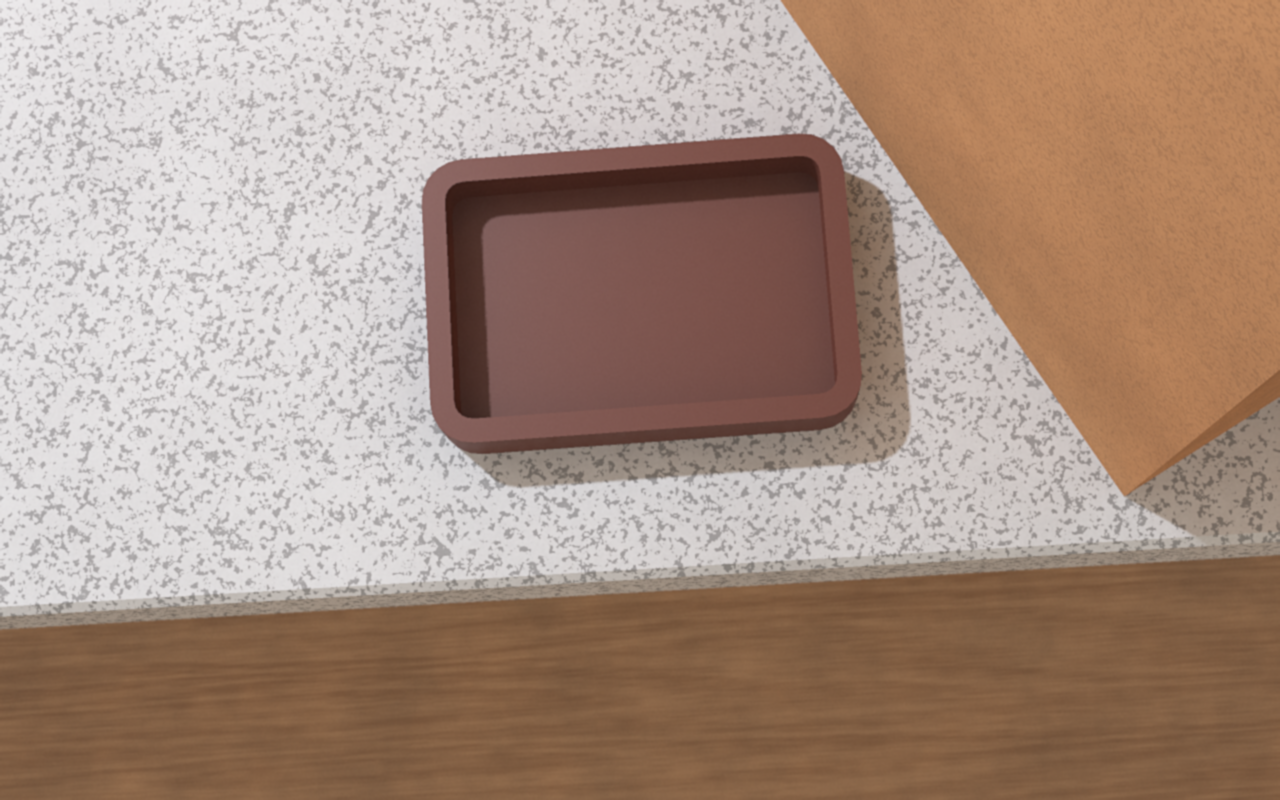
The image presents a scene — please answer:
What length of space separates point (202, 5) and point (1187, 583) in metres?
0.85

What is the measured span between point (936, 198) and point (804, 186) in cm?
3.1

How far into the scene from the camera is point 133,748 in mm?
1194

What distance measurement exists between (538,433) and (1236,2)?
8.29 inches

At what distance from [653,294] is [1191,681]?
2.672ft

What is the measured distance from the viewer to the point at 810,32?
0.45 meters

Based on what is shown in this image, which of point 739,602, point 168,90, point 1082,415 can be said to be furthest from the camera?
point 739,602

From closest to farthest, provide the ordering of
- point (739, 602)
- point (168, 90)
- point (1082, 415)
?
point (1082, 415)
point (168, 90)
point (739, 602)

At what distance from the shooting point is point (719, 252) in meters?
0.45

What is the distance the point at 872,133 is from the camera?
1.490 feet

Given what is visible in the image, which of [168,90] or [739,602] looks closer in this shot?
[168,90]

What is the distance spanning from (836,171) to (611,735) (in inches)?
30.98

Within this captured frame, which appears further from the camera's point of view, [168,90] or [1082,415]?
[168,90]

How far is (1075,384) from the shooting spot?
41.9 cm

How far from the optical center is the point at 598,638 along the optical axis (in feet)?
3.92

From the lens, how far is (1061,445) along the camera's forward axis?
0.44 metres

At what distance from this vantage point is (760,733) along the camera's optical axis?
3.863 ft

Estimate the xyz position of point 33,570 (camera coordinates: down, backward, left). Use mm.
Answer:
(38, -444, 135)

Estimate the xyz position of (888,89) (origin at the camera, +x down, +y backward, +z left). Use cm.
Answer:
(-6.5, -42.1, -5.2)

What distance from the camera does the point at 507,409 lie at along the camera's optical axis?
0.44 m

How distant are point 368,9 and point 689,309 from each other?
0.345 feet

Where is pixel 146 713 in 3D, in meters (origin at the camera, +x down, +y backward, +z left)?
(0.188, -1.198, 0.296)
